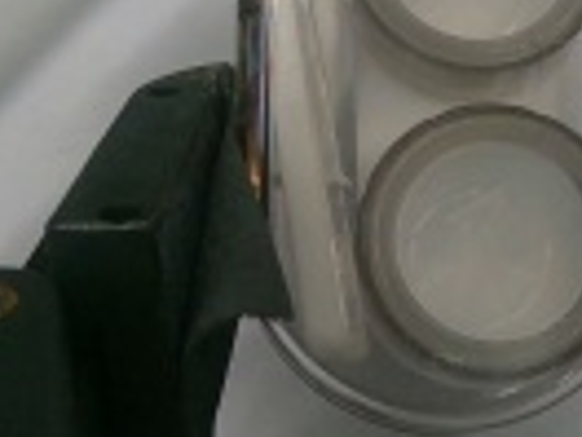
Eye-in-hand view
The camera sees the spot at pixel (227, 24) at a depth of 0.14 m.
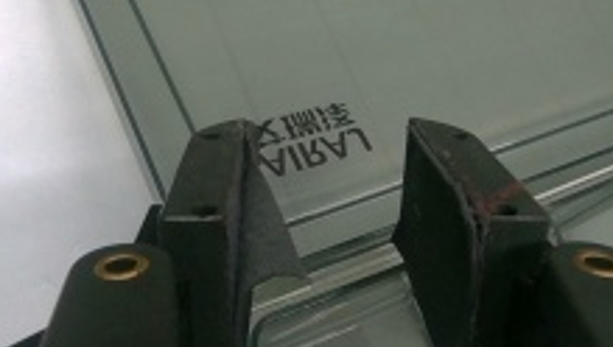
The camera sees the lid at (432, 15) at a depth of 0.19 m.
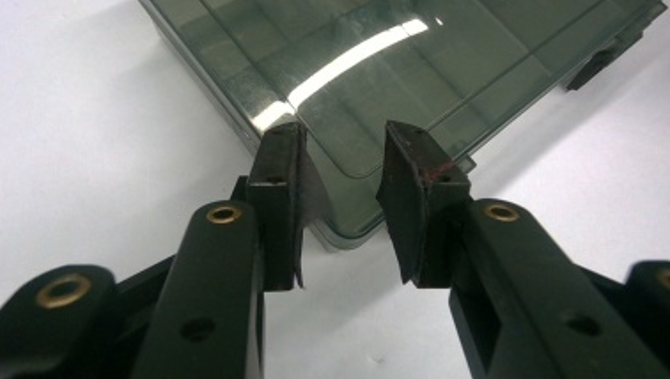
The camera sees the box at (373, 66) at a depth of 0.13 m.
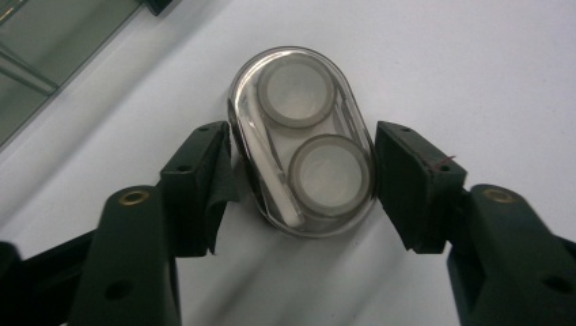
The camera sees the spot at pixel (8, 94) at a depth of 0.10 m.
